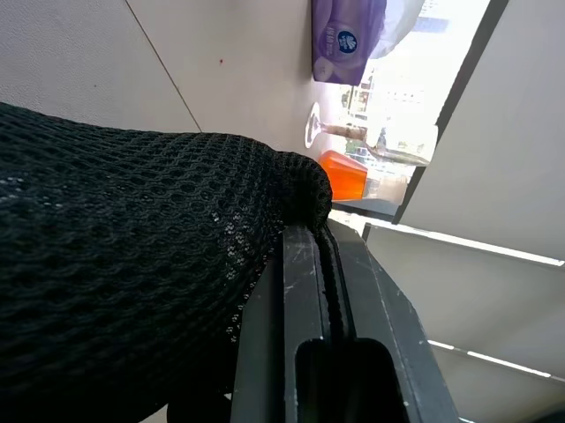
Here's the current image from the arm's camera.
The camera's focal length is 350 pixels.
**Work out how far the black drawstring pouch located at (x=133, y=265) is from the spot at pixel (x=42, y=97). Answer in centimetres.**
7.9 cm

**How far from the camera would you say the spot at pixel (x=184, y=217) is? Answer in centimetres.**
6.8 cm

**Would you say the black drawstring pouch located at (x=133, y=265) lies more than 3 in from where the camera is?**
no

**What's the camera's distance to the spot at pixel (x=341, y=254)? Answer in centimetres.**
7.5 cm

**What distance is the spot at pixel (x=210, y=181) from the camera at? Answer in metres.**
0.079 m

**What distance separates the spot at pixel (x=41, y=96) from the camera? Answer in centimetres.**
10.5 cm

